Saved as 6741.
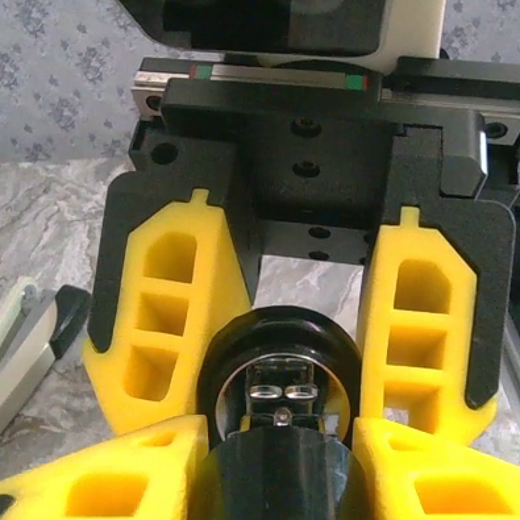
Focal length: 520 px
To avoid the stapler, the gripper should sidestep right.
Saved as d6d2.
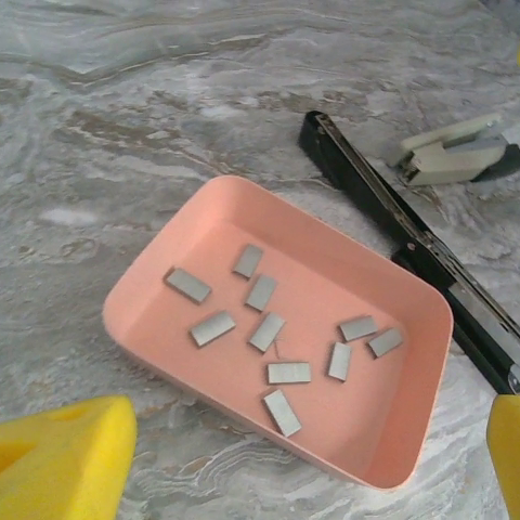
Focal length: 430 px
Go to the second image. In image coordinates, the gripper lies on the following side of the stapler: left.
